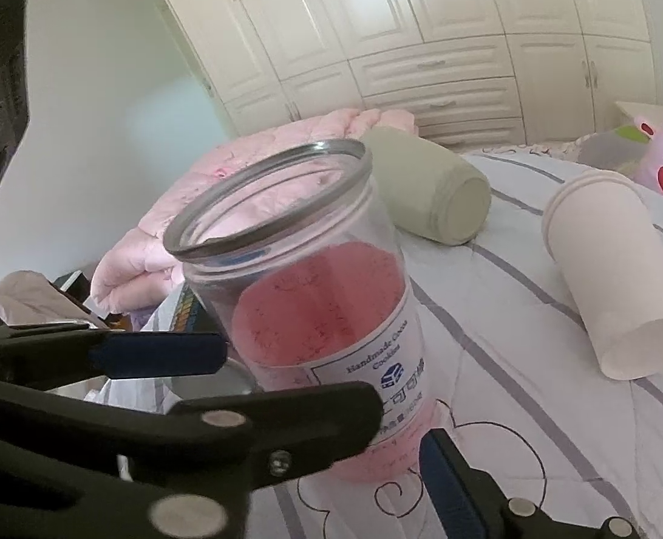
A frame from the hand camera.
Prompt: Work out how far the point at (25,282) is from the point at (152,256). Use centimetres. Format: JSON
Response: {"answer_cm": 37.5}

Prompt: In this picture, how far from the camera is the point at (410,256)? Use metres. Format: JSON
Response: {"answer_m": 0.267}

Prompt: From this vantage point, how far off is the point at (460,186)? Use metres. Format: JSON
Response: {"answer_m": 0.234}

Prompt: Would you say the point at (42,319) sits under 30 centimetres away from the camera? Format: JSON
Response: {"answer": false}

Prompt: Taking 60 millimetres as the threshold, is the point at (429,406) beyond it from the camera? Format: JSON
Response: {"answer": true}

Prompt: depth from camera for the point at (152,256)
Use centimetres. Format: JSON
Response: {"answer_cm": 97.7}

